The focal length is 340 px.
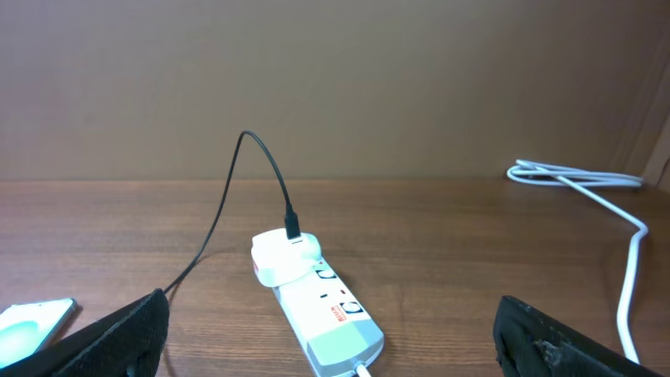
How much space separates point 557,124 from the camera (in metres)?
0.59

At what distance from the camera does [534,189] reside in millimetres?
587

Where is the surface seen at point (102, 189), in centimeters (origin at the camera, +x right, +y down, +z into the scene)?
(-42.5, 0.3, 62.4)

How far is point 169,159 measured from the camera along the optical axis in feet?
2.11

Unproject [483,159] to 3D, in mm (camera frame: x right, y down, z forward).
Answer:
(278, -51, 622)

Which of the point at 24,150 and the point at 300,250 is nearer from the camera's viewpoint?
the point at 300,250

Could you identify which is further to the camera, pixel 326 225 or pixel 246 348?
pixel 326 225

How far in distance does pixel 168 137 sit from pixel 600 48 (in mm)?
743

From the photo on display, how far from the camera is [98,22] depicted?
0.54m

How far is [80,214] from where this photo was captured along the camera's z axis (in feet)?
1.77

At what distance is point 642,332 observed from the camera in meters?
0.31

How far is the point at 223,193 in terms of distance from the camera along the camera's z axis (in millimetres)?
600

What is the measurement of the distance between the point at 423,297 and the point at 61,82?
0.68 m

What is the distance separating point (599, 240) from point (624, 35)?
32.9 centimetres

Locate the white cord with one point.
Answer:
[576, 179]

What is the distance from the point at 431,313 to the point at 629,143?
1.773 feet

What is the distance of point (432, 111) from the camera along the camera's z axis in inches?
23.08

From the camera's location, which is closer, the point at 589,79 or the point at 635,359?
the point at 635,359
